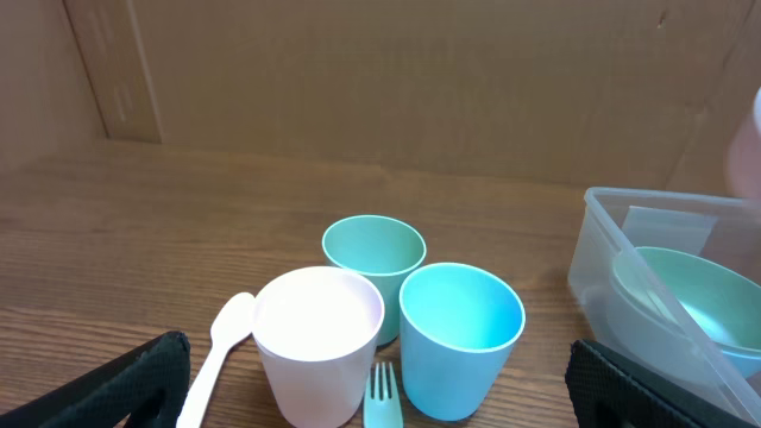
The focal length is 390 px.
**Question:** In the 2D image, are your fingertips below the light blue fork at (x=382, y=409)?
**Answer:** No.

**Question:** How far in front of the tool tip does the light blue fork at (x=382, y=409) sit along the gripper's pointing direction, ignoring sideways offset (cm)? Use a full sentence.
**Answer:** In the gripper's forward direction, the gap from the tips to the light blue fork at (x=382, y=409) measures 10.2 centimetres.

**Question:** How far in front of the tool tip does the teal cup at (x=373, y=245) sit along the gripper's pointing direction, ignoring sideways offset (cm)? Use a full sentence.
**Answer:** In the gripper's forward direction, the gap from the tips to the teal cup at (x=373, y=245) measures 20.8 centimetres.

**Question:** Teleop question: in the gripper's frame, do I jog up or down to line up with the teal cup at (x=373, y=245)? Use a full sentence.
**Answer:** To aim directly at the teal cup at (x=373, y=245), the end effector must shift, in its own frame, down.

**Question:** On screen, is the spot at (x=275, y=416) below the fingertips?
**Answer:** Yes.

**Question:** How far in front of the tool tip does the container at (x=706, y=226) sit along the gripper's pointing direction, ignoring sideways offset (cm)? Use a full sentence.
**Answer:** In the gripper's forward direction, the gap from the tips to the container at (x=706, y=226) measures 24.6 centimetres.

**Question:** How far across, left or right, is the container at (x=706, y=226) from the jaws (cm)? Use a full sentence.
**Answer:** Taken left-right from the claw, the container at (x=706, y=226) is located 30.4 centimetres right.

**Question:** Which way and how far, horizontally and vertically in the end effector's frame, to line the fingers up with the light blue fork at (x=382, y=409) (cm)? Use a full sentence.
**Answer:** Aligning the claw with the light blue fork at (x=382, y=409) in the gripper's own frame takes 0.1 centimetres right and 15.6 centimetres down.

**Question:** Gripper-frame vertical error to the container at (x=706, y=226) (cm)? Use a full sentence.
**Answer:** For the arm to point straight at the container at (x=706, y=226), its up/down shift in the end effector's frame is 9.4 centimetres down.

